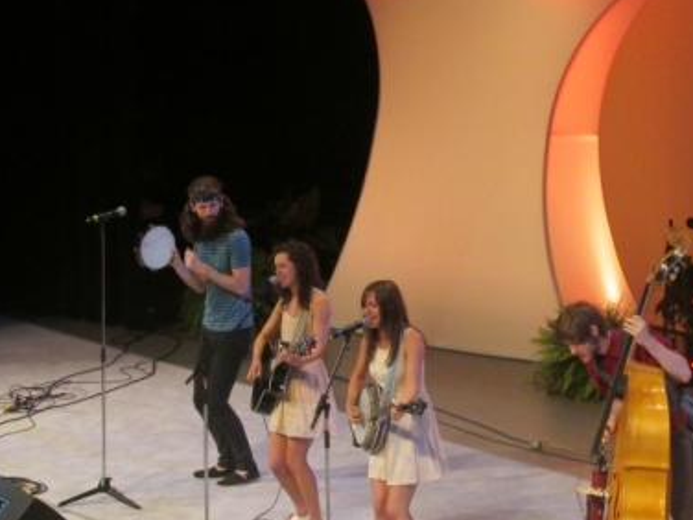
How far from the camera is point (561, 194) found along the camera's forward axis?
2305 centimetres

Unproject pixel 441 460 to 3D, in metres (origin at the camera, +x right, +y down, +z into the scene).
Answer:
(0.38, 0.80, 14.11)

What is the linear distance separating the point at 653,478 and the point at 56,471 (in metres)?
5.97

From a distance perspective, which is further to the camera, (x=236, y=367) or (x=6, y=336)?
(x=6, y=336)

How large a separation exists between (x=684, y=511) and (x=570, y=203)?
9.86m

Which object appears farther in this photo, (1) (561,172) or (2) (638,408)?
(1) (561,172)

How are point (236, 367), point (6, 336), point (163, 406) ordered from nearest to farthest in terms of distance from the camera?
point (236, 367) < point (163, 406) < point (6, 336)

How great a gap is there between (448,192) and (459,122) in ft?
1.72

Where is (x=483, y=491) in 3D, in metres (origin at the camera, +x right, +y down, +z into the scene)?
(0.68, 1.14, 17.27)

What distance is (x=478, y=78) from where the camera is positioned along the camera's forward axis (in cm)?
2303

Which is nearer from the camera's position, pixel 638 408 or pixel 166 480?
pixel 638 408

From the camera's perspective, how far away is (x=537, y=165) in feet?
75.1

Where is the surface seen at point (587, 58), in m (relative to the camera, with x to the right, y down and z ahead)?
(1.55, -1.30, 22.62)

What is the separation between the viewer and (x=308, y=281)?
603 inches

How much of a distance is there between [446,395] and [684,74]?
4.10 metres

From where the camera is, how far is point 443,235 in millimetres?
23676

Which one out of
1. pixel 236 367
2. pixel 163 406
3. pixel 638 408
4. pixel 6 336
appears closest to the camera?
pixel 638 408

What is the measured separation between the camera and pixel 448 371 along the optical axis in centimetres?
2283

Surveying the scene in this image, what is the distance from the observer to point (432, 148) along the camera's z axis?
23.6 metres

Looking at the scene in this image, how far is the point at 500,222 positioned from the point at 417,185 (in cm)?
85

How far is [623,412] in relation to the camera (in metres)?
13.0

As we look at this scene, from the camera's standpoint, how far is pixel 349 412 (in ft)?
46.6

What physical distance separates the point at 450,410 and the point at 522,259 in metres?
2.57
